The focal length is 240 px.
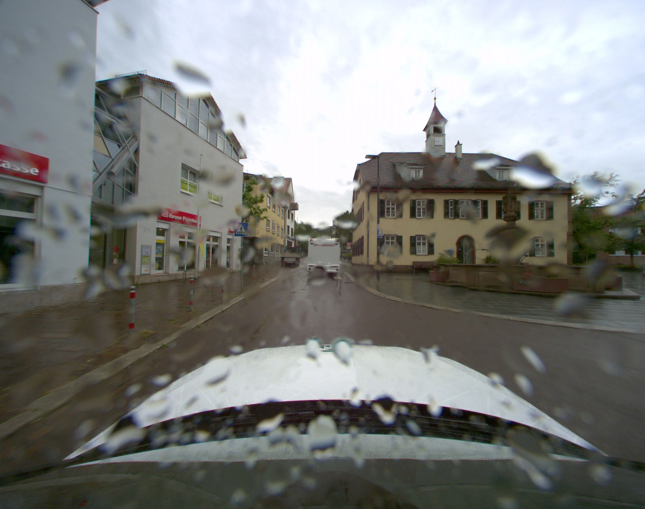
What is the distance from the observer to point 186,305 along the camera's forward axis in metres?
6.18

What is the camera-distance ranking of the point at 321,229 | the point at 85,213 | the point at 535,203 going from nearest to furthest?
1. the point at 85,213
2. the point at 321,229
3. the point at 535,203

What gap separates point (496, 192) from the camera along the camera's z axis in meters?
20.3

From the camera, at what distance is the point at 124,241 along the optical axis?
11.1 meters

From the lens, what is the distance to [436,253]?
2028cm

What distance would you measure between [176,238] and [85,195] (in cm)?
617

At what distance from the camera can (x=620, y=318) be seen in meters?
5.48

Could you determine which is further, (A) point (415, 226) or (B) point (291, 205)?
(B) point (291, 205)

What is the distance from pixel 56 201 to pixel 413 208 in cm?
2030

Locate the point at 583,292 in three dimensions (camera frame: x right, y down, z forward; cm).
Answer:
(900, 136, 846)

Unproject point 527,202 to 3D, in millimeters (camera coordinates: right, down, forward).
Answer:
(16861, -4219, 20261)

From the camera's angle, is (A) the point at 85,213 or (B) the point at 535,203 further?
(B) the point at 535,203

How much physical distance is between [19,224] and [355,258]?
24.2 meters

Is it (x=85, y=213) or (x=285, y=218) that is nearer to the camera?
(x=85, y=213)

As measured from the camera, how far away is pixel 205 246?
50.1ft

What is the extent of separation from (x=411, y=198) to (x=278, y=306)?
673 inches

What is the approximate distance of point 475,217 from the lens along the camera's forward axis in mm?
20371

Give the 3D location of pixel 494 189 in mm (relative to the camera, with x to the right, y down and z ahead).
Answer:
(13902, -5187, 19982)

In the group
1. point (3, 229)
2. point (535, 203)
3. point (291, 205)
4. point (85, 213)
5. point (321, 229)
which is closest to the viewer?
point (3, 229)

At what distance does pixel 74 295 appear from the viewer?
272 inches

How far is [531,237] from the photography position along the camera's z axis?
20143mm

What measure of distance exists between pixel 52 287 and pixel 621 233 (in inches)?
1894

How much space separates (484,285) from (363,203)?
13.0m
